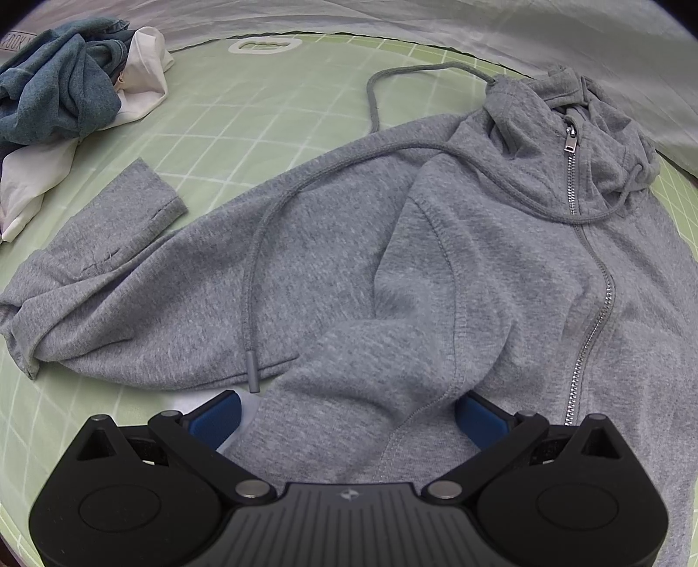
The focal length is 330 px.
1. Which has the larger depth value, the surface at (417, 53) or the surface at (321, 223)?
Options: the surface at (417, 53) | the surface at (321, 223)
the surface at (417, 53)
2. How much is the distance from the surface at (537, 208) to the surface at (206, 285)?
Options: 34.5 cm | 20.9 cm
20.9 cm
3. Which is the more faraway one, the surface at (206, 285) or the surface at (348, 70)?
Options: the surface at (348, 70) | the surface at (206, 285)
the surface at (348, 70)
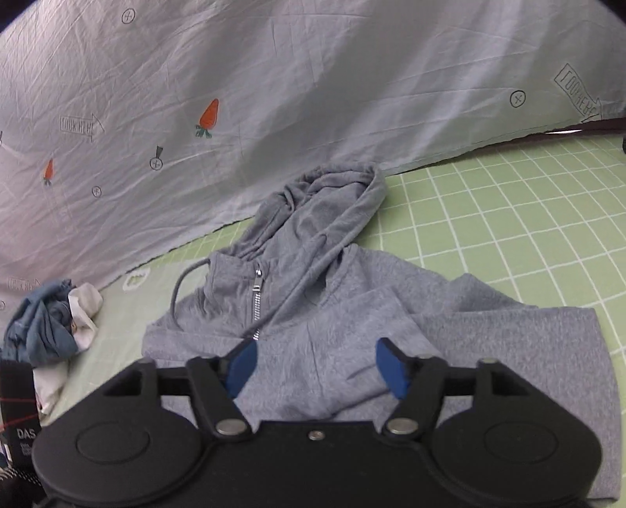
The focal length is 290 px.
4. Which has the larger depth value, the surface at (136, 332) or the surface at (499, 386)?
Options: the surface at (136, 332) | the surface at (499, 386)
the surface at (136, 332)
5. How much is the distance from the surface at (499, 386) to the surface at (313, 22)?
Options: 23.6 cm | 40.5 cm | 69.6 cm
40.5 cm
6. Which is the more faraway one, the surface at (295, 239) or the surface at (270, 160)?
Options: the surface at (295, 239) | the surface at (270, 160)
the surface at (270, 160)
